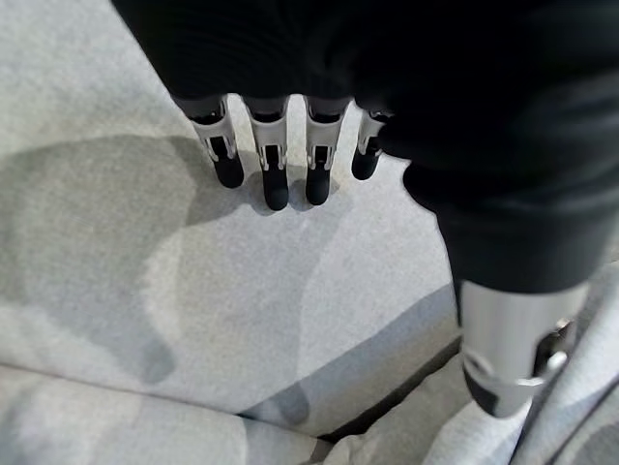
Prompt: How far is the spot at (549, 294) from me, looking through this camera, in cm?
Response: about 6.4 cm

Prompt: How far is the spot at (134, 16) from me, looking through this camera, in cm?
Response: about 6.3 cm

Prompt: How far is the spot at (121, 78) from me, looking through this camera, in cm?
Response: about 14.9 cm

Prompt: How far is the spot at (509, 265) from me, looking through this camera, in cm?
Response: about 6.7 cm

